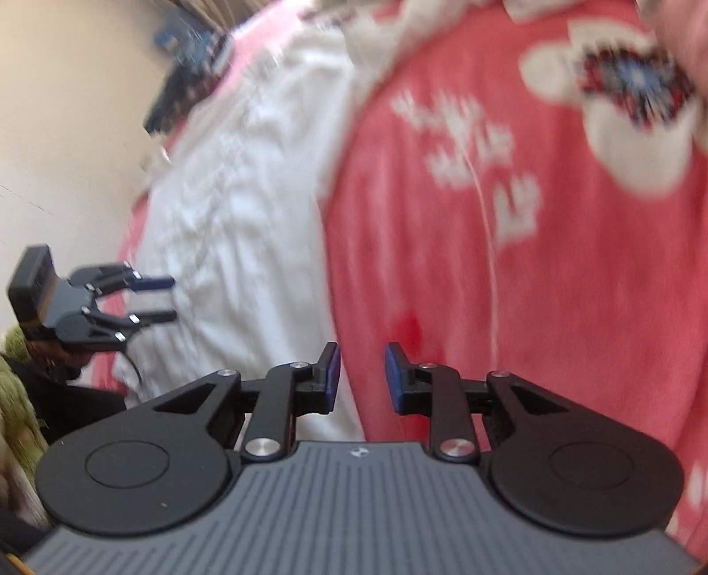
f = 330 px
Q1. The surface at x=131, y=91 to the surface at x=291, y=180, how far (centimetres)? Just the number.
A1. 167.5

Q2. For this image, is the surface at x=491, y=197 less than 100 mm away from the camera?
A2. no

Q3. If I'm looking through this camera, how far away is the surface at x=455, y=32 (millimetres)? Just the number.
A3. 290

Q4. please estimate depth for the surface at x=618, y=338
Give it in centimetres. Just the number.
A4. 13.8

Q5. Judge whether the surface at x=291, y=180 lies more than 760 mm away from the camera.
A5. no

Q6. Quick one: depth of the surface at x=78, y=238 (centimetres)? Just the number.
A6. 101.7

